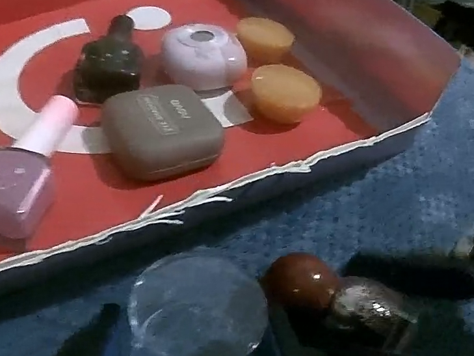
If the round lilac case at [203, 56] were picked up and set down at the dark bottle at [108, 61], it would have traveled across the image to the left.
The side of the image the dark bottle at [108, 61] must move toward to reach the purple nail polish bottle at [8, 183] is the left.
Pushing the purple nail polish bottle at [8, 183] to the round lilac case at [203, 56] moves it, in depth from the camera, farther
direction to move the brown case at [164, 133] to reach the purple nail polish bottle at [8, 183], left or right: left
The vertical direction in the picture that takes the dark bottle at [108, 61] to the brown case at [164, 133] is down.
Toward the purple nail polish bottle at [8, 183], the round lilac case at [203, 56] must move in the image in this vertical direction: down.
